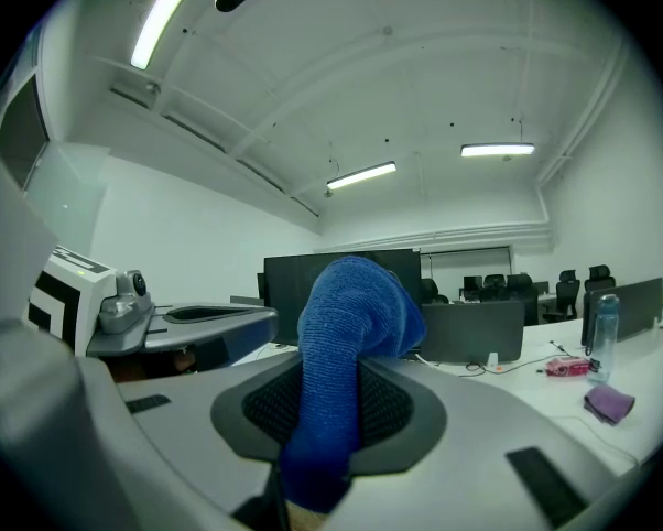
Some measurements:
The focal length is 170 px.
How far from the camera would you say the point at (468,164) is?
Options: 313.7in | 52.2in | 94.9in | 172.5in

94.9in

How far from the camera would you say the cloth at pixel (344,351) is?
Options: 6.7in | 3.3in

3.3in

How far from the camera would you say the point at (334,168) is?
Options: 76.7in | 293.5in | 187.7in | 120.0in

120.0in

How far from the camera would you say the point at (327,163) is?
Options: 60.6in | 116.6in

116.6in

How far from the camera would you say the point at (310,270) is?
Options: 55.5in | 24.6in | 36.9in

24.6in

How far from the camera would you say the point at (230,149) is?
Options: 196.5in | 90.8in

90.8in

